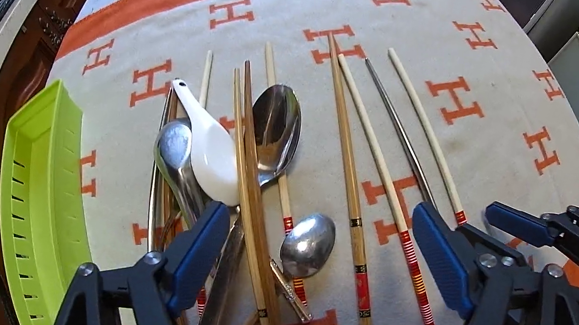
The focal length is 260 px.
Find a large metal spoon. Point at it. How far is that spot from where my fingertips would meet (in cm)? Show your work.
Where the fingertips would meet: pixel (317, 205), depth ≈ 13.1 cm
Large metal spoon: pixel (277, 133), depth ≈ 16.8 cm
Forward = object depth - fingertip depth = 16.8 - 13.1 = 3.7 cm
Right of the fingertips ≈ -2.6 cm
Down from the fingertips ≈ -3.7 cm
Distance = √(forward² + right² + down²) = √(3.7² + (-2.6)² + (-3.7)²) = 5.8 cm
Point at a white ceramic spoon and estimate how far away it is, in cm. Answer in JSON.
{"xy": [210, 145], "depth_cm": 15.9}
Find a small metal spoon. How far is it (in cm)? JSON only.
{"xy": [309, 246], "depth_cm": 15.5}
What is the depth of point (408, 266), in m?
0.156
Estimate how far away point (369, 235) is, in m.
0.166
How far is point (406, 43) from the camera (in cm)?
23.7
